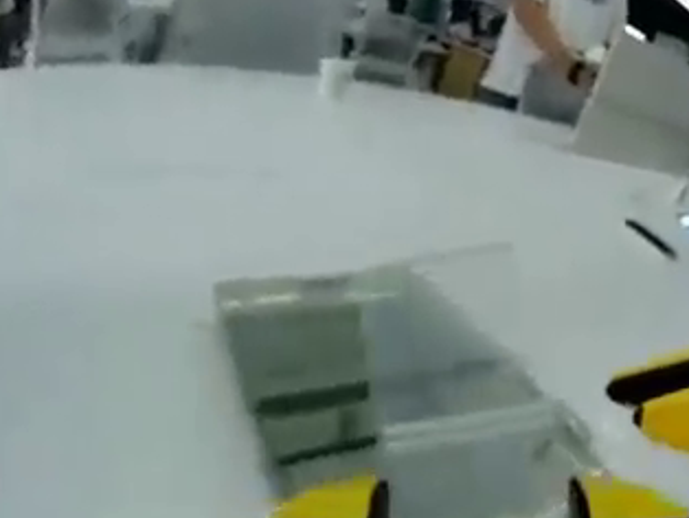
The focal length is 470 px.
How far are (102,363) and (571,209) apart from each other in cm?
68.7

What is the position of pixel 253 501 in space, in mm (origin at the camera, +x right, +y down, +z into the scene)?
(-54, 123, 217)

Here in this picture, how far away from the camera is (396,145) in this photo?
0.749 m

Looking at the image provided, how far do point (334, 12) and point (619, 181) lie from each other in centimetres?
90.6

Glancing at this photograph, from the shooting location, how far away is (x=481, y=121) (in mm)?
1093

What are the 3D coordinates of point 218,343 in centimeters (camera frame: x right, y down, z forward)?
(-8.9, 5.6, 31.3)

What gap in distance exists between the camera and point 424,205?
0.568m

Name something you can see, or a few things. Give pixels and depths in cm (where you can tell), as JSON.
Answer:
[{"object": "person", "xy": [560, 1], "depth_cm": 130.8}, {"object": "clear plastic fixture", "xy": [385, 407]}, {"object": "white table", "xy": [31, 319]}]

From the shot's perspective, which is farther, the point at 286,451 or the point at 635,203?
the point at 635,203

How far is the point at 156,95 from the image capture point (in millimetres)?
768

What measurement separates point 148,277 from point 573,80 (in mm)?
1446

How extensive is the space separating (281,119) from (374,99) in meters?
0.332

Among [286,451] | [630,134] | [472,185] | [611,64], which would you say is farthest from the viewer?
[630,134]

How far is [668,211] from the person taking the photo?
85.1 centimetres

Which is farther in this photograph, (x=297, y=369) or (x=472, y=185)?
(x=472, y=185)

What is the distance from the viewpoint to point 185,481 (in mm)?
220

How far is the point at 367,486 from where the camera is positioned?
0.100 m

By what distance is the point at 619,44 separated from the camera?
0.922 m
